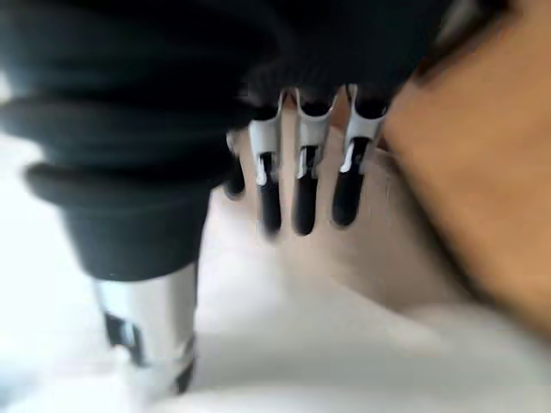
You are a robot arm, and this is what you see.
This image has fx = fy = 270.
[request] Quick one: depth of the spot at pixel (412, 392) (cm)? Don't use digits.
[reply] Twenty centimetres.
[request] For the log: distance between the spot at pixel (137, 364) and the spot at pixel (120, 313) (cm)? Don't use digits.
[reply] Four centimetres.
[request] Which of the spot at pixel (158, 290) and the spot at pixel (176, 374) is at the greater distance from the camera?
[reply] The spot at pixel (176, 374).
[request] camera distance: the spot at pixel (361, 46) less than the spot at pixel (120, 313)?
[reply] Yep.
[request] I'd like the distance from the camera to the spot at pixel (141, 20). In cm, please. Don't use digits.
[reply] Four centimetres.
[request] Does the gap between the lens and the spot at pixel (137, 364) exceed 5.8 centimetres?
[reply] Yep.
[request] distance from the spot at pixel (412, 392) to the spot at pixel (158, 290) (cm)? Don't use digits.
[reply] Twenty-one centimetres.
